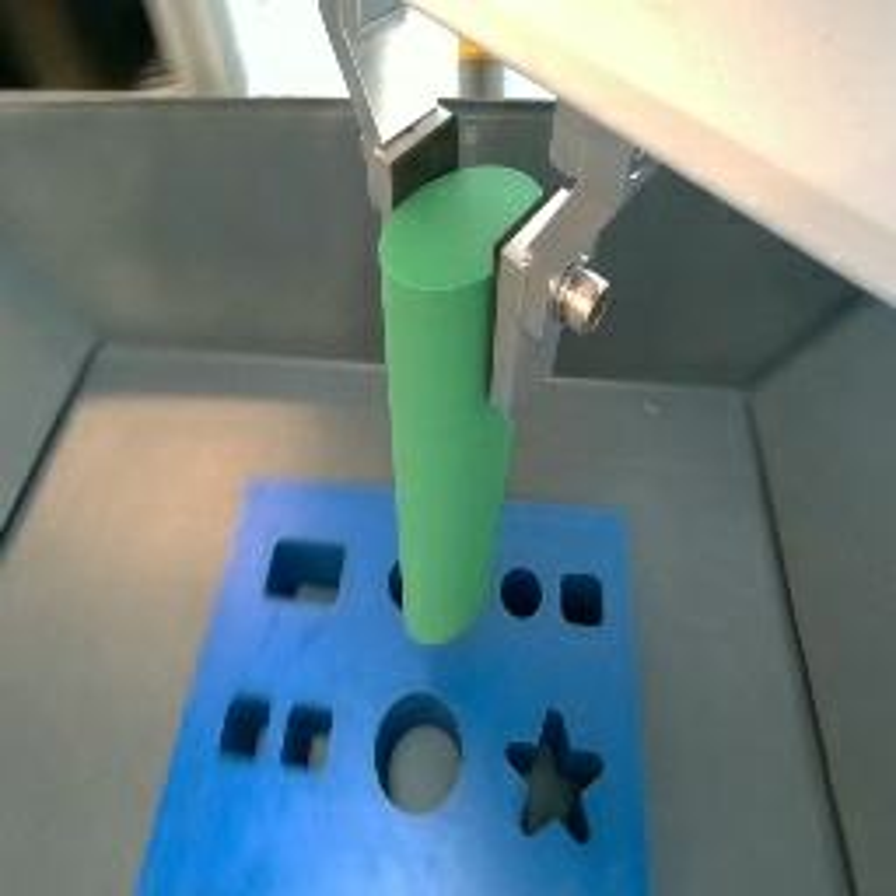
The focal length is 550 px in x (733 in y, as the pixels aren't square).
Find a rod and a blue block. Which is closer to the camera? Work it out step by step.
Rod: pixel (449, 421), depth ≈ 14.1 cm
Blue block: pixel (218, 649), depth ≈ 29.5 cm
Comparison: 14.1 < 29.5
Closer to the camera: rod
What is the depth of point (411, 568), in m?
0.202
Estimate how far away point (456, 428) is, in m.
0.143
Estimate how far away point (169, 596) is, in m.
0.365
